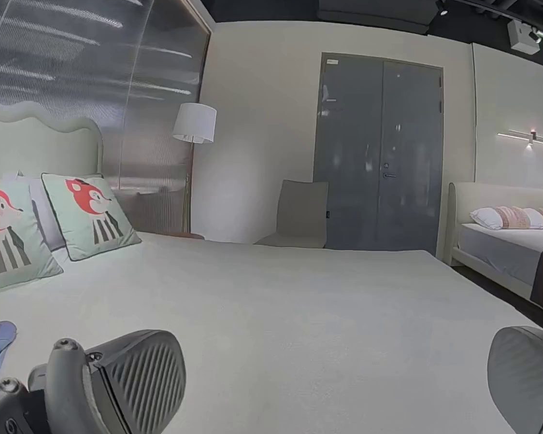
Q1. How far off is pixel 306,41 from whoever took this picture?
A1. 270.0 cm

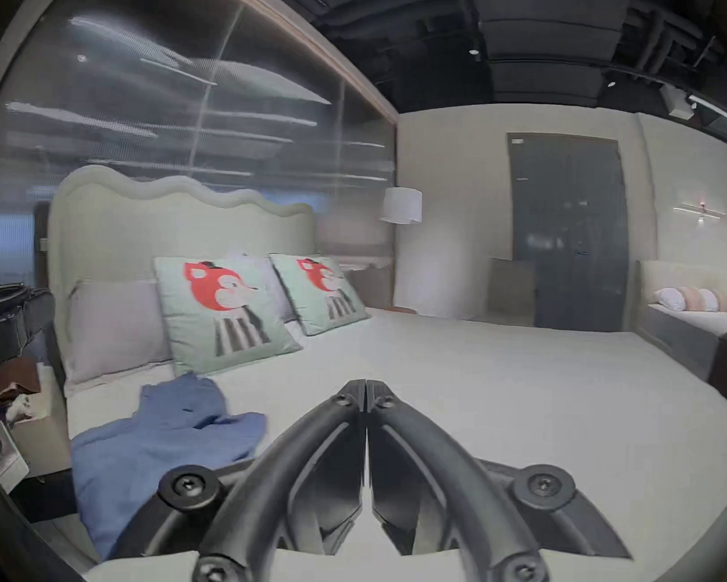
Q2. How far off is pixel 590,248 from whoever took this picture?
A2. 195.1 cm

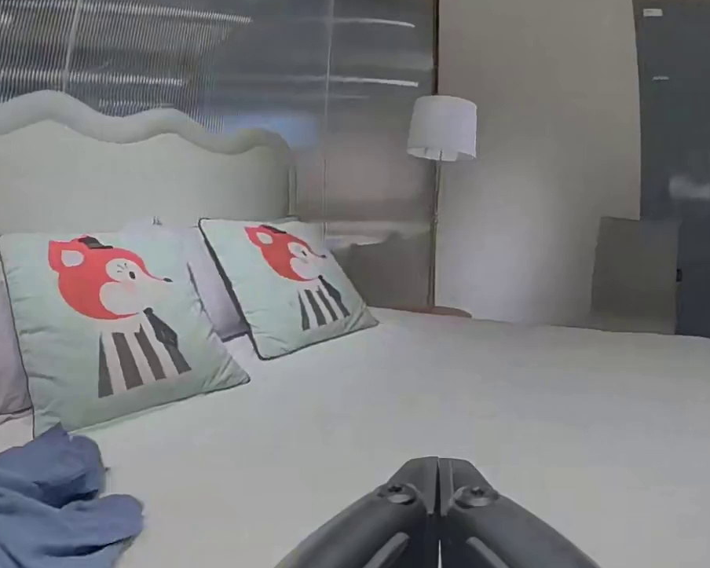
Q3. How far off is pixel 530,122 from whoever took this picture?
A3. 258.2 cm

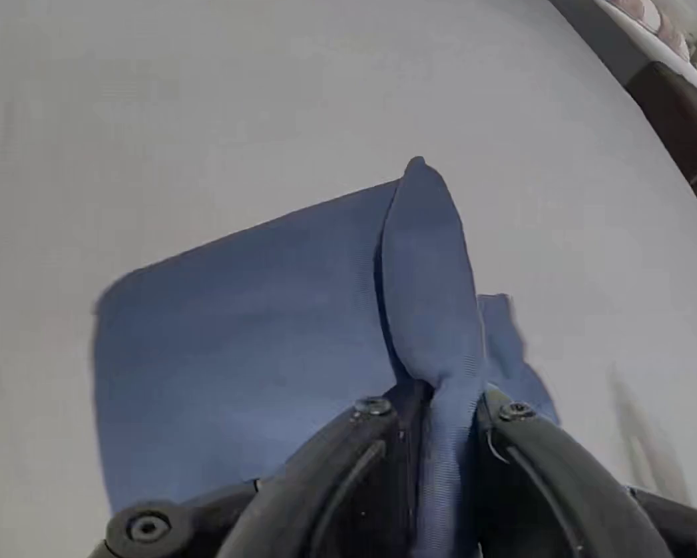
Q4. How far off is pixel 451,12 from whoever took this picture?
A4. 51.1 cm

